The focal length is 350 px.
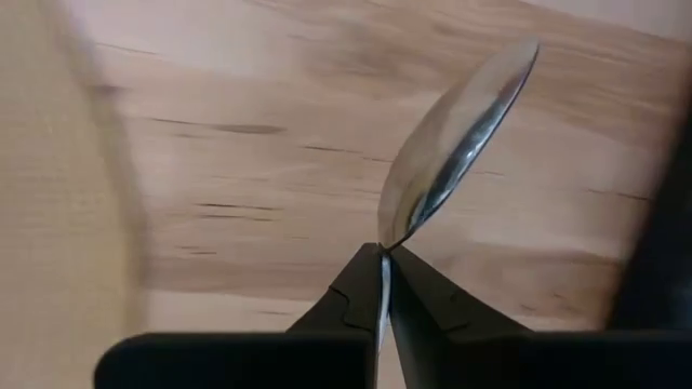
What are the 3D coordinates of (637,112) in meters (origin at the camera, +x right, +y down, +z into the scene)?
(0.128, -0.038, 0.153)

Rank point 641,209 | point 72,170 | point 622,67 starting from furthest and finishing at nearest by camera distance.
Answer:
point 641,209 → point 622,67 → point 72,170

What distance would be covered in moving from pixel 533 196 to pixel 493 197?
2.0cm

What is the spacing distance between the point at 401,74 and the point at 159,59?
3.45 inches

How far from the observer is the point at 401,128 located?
14.1 centimetres

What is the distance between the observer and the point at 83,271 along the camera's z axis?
0.448 feet

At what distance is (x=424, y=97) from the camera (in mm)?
139

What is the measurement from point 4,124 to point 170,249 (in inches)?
2.69

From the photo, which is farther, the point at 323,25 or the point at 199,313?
the point at 199,313

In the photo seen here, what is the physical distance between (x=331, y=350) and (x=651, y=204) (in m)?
0.20

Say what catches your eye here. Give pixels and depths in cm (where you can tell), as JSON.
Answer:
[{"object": "polished silver spoon", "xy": [460, 136]}, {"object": "pale butcher-block wooden table", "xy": [249, 162], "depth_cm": 13.5}]

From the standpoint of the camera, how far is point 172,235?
0.14m

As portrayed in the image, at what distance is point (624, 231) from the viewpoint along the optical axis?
6.69 inches

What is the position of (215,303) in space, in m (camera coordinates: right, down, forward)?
(-0.057, 0.045, 0.149)

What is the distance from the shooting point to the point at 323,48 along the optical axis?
5.05 inches

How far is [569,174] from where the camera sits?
0.516 ft

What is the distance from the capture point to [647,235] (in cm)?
16.8

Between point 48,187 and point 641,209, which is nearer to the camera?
point 48,187
